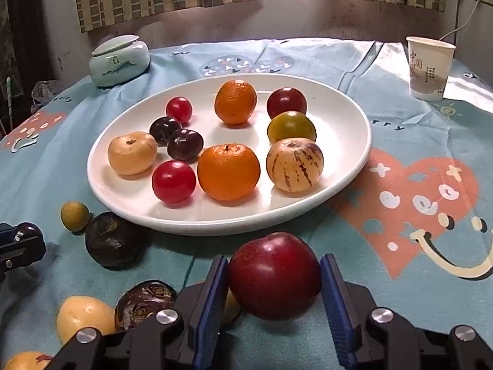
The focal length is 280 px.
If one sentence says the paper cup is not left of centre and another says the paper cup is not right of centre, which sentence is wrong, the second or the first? the second
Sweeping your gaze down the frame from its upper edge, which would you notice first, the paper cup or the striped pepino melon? the paper cup
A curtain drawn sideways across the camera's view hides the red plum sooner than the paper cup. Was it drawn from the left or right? left
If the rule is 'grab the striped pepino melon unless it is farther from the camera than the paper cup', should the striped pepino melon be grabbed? yes
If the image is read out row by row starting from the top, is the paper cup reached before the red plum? yes
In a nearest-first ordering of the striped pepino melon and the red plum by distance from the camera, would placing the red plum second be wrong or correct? wrong
